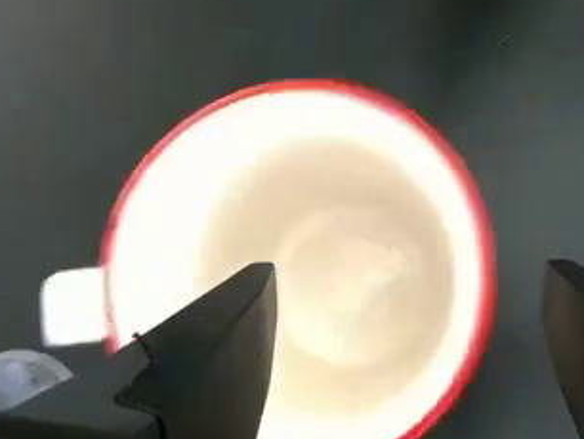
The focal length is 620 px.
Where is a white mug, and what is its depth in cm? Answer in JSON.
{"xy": [304, 178], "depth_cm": 15.4}
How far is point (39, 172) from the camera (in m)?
0.26
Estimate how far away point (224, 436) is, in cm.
7.7
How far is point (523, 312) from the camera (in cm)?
22.7
